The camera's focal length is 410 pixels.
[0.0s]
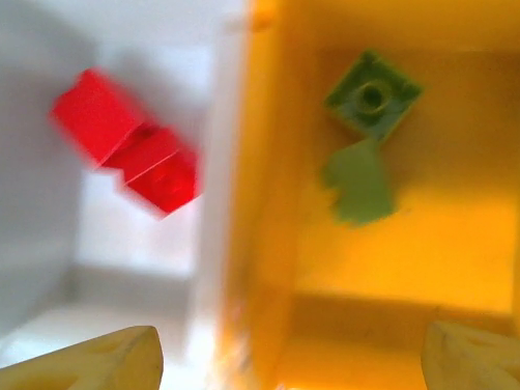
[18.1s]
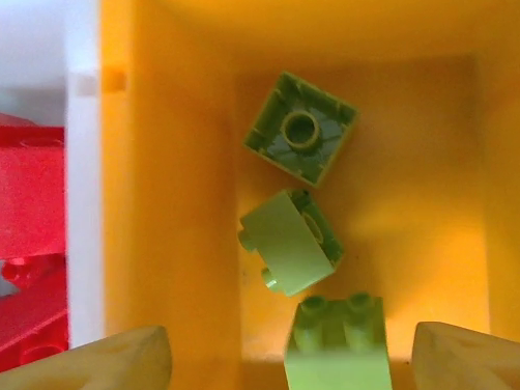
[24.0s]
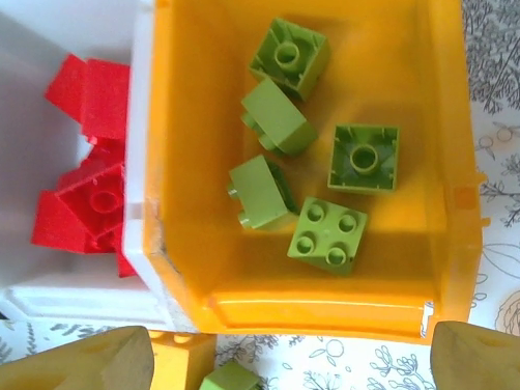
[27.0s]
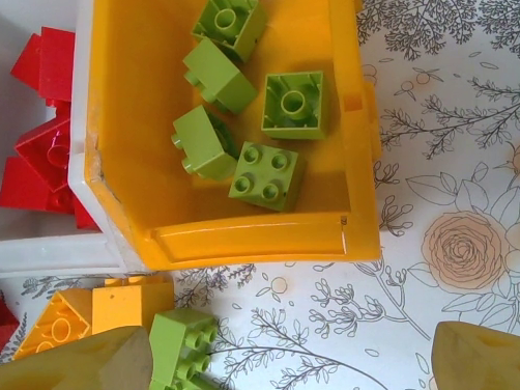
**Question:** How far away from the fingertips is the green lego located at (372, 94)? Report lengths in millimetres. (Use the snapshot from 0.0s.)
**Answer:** 117 mm

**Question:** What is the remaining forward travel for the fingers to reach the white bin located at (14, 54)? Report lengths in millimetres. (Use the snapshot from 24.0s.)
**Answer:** 170 mm

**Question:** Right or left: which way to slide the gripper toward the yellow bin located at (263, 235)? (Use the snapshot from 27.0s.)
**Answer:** left

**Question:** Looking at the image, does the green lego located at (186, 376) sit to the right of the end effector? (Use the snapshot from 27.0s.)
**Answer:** no

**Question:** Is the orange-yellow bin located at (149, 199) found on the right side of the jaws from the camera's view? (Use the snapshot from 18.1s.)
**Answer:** no

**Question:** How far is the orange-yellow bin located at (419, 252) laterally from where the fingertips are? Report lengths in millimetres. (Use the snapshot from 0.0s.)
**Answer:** right 61 mm

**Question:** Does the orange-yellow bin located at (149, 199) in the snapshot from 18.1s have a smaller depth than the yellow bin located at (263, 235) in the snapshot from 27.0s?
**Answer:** yes

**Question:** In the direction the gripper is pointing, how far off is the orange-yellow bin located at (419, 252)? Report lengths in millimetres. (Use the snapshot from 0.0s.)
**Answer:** 87 mm

